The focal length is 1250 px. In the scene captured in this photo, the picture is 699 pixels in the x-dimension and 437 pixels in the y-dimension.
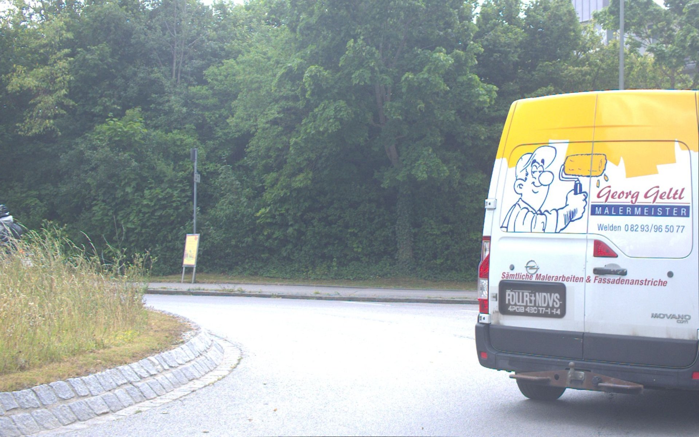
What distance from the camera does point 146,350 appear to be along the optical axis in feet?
35.7

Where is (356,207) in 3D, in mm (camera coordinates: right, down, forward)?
(251, -169, 32096)

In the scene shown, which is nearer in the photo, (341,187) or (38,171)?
(341,187)

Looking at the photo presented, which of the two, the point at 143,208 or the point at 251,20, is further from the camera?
the point at 251,20

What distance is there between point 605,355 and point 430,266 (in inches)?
906

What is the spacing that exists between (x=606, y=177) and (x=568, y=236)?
51cm

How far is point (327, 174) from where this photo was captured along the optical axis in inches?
1264

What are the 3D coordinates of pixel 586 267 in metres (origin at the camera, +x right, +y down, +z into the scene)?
(1.72, 0.38, 8.93)

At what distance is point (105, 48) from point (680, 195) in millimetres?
28288

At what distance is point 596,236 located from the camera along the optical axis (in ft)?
29.2

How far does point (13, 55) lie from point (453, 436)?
98.7 feet

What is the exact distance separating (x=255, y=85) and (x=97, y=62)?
19.1ft

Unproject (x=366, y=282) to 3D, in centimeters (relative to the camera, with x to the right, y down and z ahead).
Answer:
(47, 169, 3133)

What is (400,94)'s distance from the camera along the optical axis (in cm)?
3113

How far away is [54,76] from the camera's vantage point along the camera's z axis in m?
35.2

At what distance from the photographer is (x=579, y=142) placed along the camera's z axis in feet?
29.8

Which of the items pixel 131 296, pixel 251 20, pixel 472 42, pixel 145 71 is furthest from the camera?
pixel 251 20

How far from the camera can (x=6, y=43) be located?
122 feet

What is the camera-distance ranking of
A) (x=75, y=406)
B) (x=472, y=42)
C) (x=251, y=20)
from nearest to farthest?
(x=75, y=406)
(x=472, y=42)
(x=251, y=20)

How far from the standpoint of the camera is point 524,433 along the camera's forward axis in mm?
8903

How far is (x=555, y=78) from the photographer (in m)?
31.8

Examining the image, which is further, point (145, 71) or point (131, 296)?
point (145, 71)

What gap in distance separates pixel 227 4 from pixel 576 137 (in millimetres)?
30579
